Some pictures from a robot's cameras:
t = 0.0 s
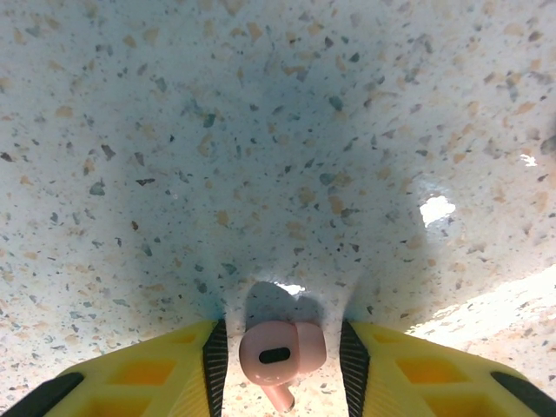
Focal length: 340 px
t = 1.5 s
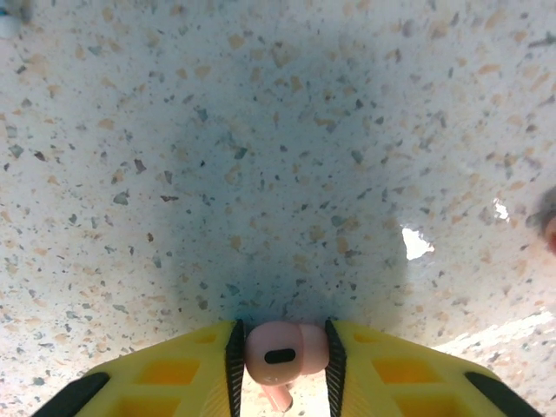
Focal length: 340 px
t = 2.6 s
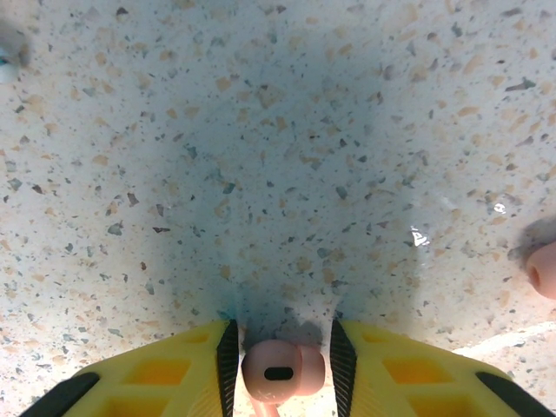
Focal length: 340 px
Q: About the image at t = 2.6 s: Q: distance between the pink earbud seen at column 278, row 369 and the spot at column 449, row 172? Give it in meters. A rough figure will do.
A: Somewhere around 0.06 m.
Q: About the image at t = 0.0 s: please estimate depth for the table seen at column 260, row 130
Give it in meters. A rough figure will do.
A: It's roughly 0.07 m from the lens.
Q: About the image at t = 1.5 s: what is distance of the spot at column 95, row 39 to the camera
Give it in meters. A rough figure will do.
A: It's roughly 0.07 m from the lens.
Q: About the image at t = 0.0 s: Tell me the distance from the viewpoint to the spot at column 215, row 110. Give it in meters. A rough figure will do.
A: Maybe 0.07 m.
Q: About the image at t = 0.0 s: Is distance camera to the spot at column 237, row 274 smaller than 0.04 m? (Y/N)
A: N
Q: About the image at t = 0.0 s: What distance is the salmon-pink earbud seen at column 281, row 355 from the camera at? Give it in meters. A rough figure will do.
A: Looks like 0.08 m.
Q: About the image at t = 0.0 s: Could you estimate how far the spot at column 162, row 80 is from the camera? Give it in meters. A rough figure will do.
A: Looks like 0.07 m.
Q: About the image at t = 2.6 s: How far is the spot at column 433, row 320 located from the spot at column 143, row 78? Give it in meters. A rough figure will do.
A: Straight line: 0.09 m.
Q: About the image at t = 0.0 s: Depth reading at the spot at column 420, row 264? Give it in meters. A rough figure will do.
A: Roughly 0.08 m from the viewpoint.
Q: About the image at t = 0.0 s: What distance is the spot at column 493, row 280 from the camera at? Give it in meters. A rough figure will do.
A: The spot at column 493, row 280 sits about 0.08 m away.
